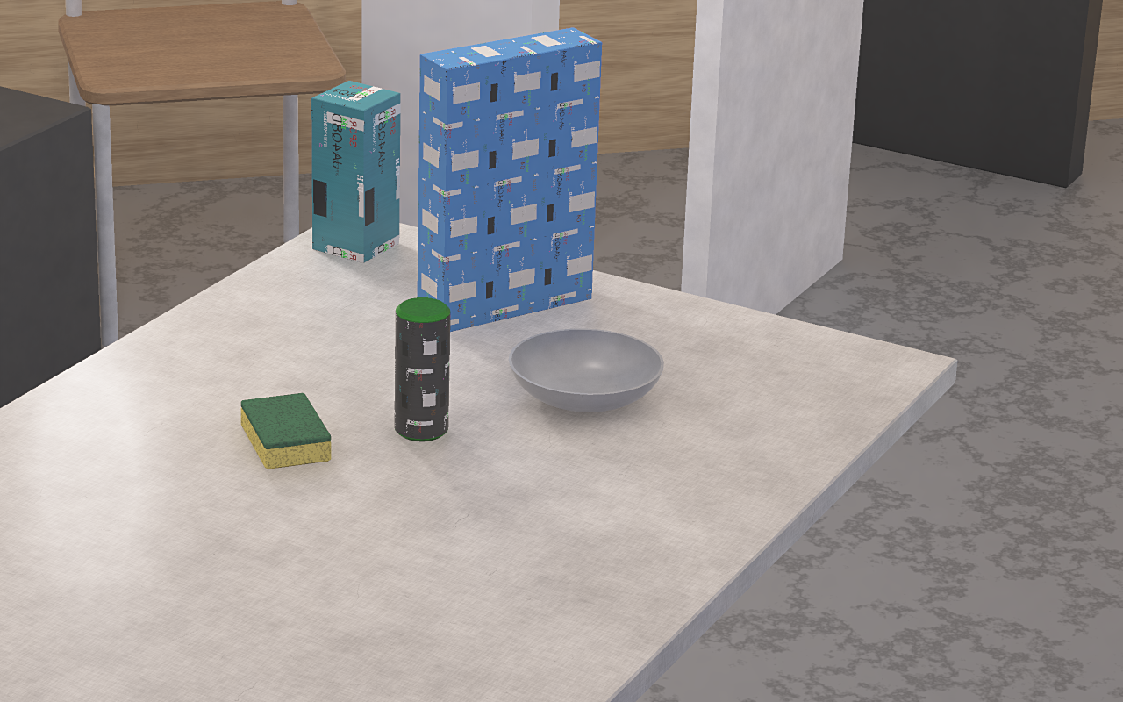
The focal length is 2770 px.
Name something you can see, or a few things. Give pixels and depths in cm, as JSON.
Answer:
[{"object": "can", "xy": [422, 368], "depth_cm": 266.7}]

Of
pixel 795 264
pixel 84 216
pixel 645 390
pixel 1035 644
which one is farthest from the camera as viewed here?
pixel 795 264

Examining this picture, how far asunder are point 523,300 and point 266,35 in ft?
6.266

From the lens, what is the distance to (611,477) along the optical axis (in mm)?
2649

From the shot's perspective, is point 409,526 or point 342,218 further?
point 342,218

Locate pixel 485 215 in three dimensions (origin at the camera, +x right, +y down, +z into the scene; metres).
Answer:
(-0.080, -0.142, 2.907)

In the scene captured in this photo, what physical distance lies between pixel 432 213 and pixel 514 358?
0.198 meters

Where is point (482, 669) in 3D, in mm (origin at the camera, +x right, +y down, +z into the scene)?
(-66, 267, 2326)

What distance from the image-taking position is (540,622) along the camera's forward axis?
2399mm

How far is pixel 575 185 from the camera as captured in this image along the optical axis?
2958mm

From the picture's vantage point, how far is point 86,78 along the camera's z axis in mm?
4536

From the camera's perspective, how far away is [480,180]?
2.886 metres

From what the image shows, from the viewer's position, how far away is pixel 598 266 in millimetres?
5068

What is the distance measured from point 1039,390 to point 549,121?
1.945 m

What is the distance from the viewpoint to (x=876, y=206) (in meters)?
5.380

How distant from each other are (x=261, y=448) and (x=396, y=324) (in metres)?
0.175

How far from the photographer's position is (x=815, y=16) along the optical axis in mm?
4730

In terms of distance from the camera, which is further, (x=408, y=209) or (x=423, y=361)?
(x=408, y=209)
